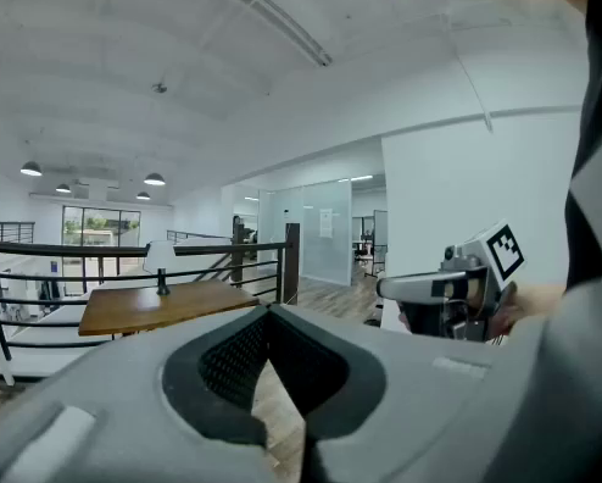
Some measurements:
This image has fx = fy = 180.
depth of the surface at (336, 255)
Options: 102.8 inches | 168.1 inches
168.1 inches
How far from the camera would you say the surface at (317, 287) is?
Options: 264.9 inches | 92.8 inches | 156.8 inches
156.8 inches
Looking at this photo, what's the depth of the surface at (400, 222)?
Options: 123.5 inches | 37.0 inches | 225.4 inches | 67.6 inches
67.6 inches
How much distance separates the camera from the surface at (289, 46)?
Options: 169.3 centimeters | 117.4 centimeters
169.3 centimeters
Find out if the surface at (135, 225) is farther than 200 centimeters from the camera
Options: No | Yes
Yes
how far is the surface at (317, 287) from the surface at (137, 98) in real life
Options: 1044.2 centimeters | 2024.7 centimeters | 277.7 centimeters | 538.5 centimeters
538.5 centimeters
